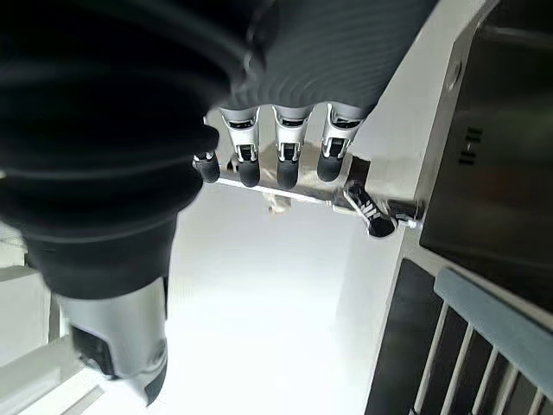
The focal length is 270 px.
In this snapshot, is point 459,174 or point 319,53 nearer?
point 319,53

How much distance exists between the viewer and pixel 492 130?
0.331 metres

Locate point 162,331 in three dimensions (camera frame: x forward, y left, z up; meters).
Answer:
(0.068, 0.025, -0.027)

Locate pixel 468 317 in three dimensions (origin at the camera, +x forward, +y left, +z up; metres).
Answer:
(0.230, -0.173, -0.081)

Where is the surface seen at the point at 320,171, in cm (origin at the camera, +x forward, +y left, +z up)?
(18.6, -3.9, 3.4)

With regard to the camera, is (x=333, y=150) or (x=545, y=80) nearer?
(x=333, y=150)

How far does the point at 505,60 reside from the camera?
314 mm

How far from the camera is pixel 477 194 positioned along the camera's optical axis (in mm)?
345

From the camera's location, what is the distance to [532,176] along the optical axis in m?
0.325

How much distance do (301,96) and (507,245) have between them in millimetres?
392

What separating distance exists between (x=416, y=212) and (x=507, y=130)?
0.137m

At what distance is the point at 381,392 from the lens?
457mm

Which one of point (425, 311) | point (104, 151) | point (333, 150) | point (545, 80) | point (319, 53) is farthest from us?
point (425, 311)

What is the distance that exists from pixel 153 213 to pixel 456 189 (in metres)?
0.404

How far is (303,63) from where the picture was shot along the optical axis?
0.234ft

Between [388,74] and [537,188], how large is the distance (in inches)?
14.93

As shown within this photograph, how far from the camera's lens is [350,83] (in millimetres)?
82

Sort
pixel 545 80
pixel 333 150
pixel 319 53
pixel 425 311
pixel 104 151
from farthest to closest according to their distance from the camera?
pixel 425 311 → pixel 545 80 → pixel 333 150 → pixel 319 53 → pixel 104 151

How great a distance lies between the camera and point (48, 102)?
4.1 centimetres

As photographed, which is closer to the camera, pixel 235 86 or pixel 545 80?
pixel 235 86

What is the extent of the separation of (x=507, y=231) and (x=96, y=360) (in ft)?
1.439

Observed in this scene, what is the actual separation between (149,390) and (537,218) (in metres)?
0.447

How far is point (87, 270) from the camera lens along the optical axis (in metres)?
0.050
